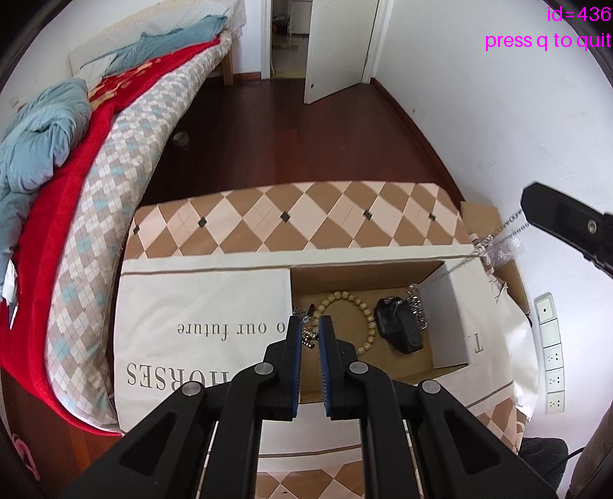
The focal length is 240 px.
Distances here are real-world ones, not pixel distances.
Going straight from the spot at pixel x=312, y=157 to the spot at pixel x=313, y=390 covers 1026 mm.
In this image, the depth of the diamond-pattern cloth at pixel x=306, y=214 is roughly 329 mm.
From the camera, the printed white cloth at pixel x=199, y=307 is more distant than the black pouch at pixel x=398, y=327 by 36 mm.
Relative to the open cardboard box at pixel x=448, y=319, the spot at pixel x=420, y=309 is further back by 50 mm.
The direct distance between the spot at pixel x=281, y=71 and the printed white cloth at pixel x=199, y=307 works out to 2207 mm.
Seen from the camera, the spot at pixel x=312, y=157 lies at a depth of 1042 mm.
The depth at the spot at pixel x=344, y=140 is 1133 mm.
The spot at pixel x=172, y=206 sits 318 mm from the camera.
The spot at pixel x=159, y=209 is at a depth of 315 mm.
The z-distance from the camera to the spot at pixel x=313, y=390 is 227 mm.
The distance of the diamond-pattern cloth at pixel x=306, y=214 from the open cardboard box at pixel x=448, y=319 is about 230 mm.
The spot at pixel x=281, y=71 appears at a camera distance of 1602 mm.
